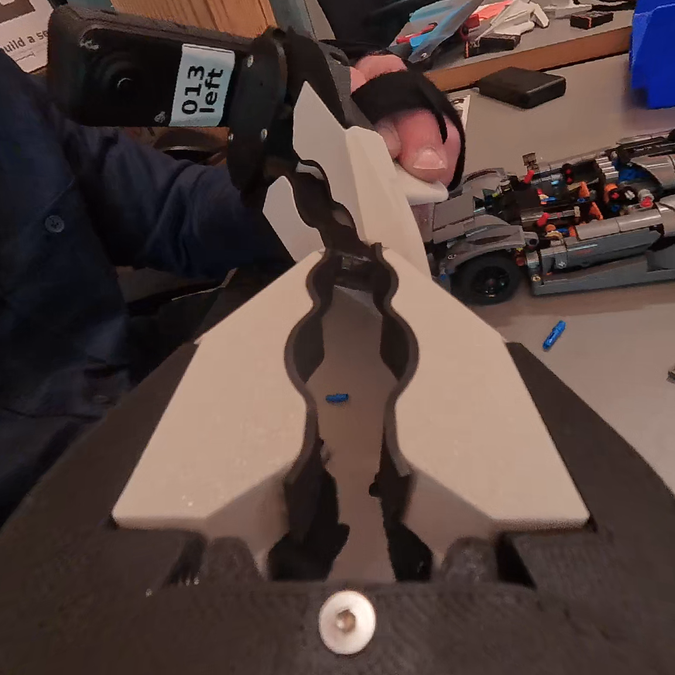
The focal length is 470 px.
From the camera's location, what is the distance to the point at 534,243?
31.1cm

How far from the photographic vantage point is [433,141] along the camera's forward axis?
0.622 ft

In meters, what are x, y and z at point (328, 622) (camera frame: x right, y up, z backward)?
(-0.001, -0.030, -0.053)

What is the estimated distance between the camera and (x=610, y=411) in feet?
0.843

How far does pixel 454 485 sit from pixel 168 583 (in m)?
0.039

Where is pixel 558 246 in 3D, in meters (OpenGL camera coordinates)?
(0.148, 0.062, -0.305)

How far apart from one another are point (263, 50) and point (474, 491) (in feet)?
0.696

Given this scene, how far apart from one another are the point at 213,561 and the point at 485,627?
32 mm

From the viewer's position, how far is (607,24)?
24.92 inches

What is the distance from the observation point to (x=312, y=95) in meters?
0.181

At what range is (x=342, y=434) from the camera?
30.4 cm

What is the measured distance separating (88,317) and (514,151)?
464mm

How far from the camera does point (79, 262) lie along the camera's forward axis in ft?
1.295

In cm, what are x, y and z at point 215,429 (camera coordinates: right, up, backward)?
(-1.9, -1.4, -7.8)

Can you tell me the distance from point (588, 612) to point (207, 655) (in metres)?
0.042

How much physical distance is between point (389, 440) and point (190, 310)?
1.892 feet

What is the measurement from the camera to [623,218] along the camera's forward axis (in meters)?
0.289

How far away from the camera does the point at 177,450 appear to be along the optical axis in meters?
0.075
